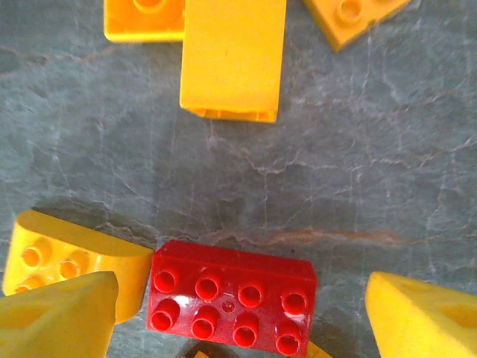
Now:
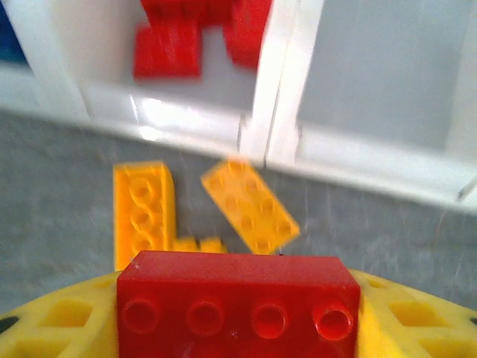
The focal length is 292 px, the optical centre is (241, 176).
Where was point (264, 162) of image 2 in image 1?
out of view
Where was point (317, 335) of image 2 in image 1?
moved
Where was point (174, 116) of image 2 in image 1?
out of view
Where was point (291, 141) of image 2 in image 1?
out of view
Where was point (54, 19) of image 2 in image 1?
out of view
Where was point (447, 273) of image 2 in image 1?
out of view
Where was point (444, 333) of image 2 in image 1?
on the gripper
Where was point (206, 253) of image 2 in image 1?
moved
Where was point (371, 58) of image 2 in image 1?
out of view
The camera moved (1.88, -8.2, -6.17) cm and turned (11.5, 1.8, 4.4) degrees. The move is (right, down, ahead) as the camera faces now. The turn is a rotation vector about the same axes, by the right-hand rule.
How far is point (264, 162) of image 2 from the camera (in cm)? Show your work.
In image 1: out of view, so can't triangulate
Depth by eye ≈ 16.4 cm
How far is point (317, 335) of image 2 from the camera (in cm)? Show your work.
In image 1: it moved, so can't triangulate
Depth by eye ≈ 7.6 cm
